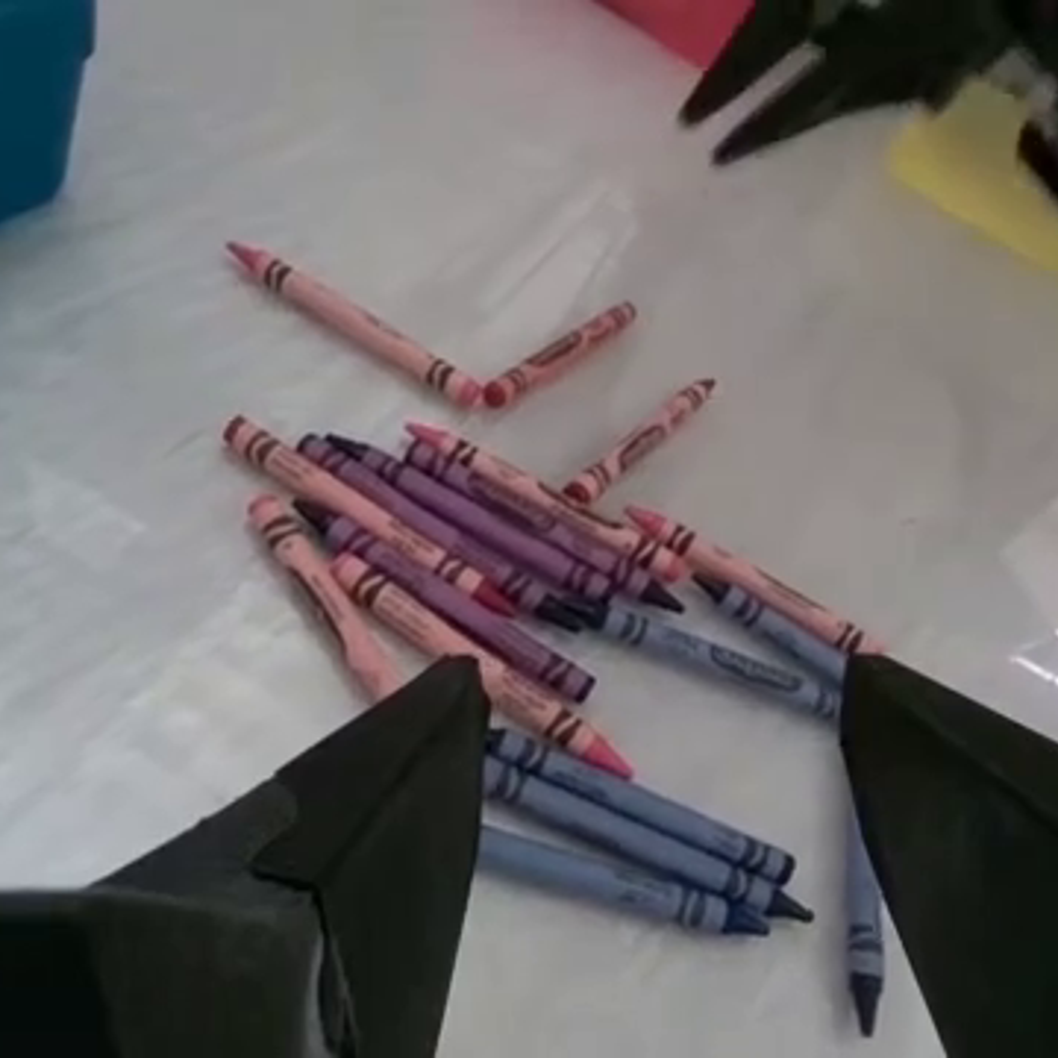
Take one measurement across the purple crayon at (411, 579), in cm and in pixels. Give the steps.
Real size: about 9.5 cm
Edges: (293, 503), (587, 693)
Apparent size = sqrt((587 - 293)^2 + (693 - 503)^2) = 350 px
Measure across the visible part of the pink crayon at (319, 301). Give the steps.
Real size: about 9.5 cm
Edges: (228, 244), (477, 400)
Apparent size = sqrt((477 - 228)^2 + (400 - 244)^2) = 294 px
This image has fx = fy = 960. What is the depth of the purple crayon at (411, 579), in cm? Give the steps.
Depth = focal length * real size / apparent size = 960 * 9.5 / 350 = 26.1 cm
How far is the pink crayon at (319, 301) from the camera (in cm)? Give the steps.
Depth = focal length * real size / apparent size = 960 * 9.5 / 294 = 31.0 cm
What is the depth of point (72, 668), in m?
0.21
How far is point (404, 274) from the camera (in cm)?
33.6
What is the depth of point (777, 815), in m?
0.26
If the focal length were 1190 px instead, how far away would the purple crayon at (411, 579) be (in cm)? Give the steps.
Depth = focal length * real size / apparent size = 1190 * 9.5 / 350 = 32.3 cm
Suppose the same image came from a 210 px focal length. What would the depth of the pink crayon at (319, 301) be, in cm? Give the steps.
Depth = focal length * real size / apparent size = 210 * 9.5 / 294 = 6.8 cm
